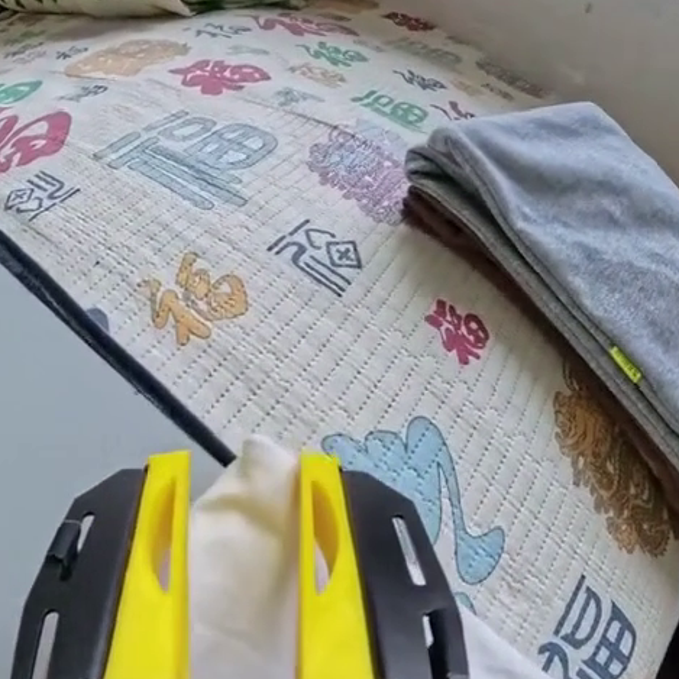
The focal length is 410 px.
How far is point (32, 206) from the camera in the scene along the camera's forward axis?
35.8cm

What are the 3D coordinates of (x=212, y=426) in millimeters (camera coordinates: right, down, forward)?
(-88, 59, 269)

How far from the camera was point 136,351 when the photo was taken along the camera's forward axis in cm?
28.7

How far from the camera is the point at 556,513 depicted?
0.309m

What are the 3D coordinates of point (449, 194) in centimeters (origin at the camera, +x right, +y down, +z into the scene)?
(11.3, -14.7, 40.8)

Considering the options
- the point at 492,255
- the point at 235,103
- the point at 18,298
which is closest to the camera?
the point at 18,298

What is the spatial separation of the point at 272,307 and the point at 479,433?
0.200m

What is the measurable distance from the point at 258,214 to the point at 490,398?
278mm

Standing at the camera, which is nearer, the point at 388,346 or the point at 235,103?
the point at 388,346

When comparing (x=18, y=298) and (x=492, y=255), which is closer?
(x=18, y=298)

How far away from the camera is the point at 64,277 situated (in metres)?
0.310

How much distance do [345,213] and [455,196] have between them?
11.4cm

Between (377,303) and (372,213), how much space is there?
0.128 m

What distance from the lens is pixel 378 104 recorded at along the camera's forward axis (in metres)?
0.642

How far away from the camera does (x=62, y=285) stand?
0.303 m

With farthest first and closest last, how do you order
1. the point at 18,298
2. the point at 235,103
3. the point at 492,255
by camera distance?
1. the point at 235,103
2. the point at 492,255
3. the point at 18,298

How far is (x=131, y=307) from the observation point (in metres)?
0.310

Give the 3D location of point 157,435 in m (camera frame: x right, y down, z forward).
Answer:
(-0.119, 0.060, 0.243)

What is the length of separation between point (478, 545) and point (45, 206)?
1.709 ft

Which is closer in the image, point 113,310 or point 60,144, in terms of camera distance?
point 113,310

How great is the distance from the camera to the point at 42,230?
0.339 metres

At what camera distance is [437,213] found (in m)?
0.427

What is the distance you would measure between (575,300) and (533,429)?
12.5cm
